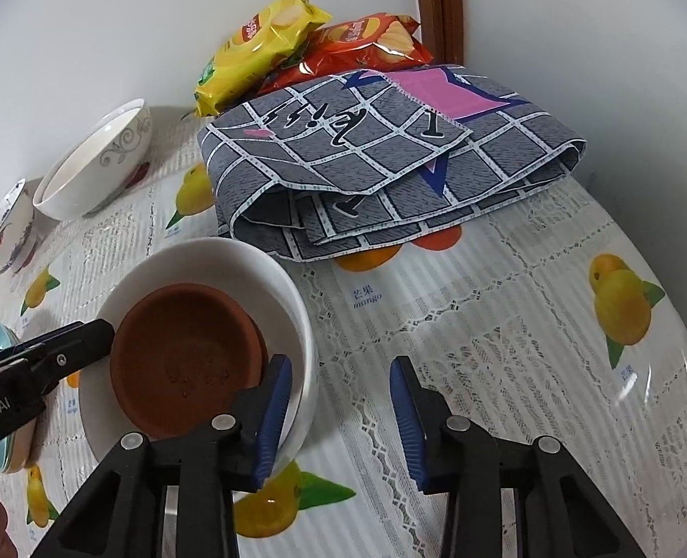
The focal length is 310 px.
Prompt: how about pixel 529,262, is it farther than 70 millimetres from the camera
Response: yes

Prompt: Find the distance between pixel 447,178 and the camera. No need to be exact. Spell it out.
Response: one hundred eighty-nine millimetres

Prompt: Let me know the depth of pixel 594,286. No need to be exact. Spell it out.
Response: one hundred fifty-three millimetres

